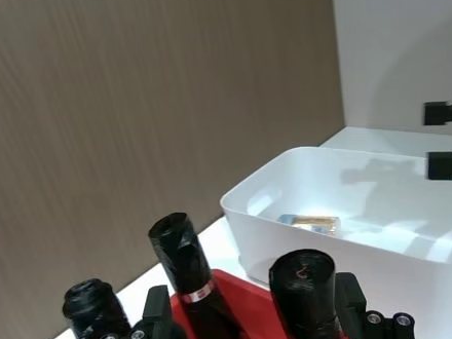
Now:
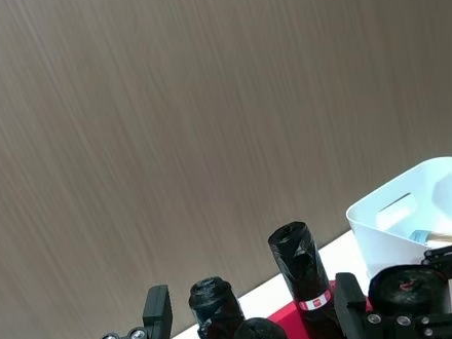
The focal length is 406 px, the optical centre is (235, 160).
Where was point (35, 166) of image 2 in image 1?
out of view
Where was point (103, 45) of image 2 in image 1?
out of view
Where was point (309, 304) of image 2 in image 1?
[193, 296]
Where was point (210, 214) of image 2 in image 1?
[73, 209]
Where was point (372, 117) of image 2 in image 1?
[237, 108]
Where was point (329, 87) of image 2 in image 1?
[198, 76]
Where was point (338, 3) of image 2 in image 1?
out of view
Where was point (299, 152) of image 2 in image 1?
[169, 141]
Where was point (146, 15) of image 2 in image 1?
out of view
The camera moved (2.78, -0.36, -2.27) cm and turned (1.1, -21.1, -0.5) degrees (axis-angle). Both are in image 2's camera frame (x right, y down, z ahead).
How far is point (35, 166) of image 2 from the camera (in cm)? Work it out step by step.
Same point in image 1: out of view, so can't triangulate
Depth: about 47.0 cm
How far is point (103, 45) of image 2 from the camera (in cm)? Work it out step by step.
Same point in image 1: out of view, so can't triangulate
Depth: about 48.5 cm
